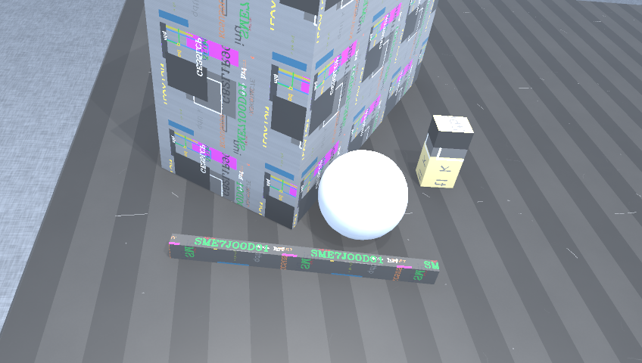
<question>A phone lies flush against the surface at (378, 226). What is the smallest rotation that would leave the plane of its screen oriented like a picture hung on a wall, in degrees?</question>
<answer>0</answer>
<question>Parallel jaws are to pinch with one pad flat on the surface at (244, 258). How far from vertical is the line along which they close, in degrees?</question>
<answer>90</answer>
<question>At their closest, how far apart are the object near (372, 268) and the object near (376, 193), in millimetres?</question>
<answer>10</answer>
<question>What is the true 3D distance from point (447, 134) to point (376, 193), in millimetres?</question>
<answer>85</answer>
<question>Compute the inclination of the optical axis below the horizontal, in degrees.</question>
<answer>41</answer>
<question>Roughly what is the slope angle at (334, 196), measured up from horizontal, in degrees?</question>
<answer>65</answer>
